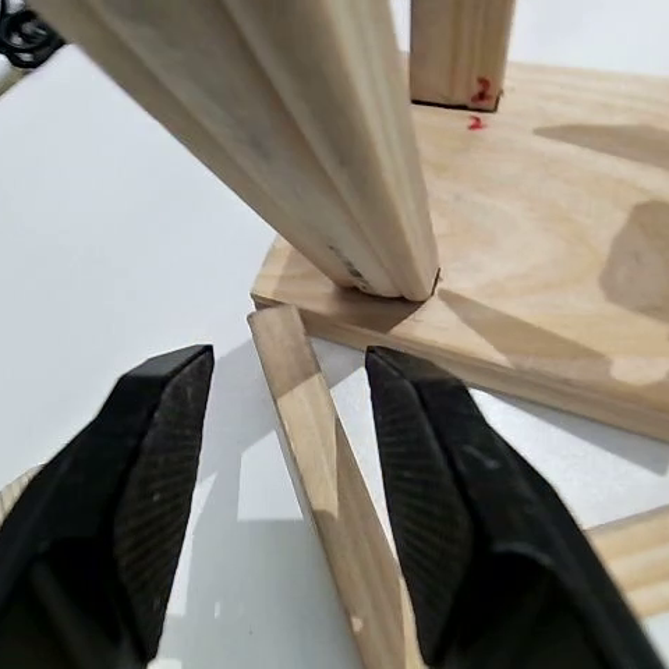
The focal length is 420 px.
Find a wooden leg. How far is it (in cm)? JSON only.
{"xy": [457, 35], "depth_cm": 15.5}
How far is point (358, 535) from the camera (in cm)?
13.2
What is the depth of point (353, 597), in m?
0.127
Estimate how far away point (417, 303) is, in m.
0.154
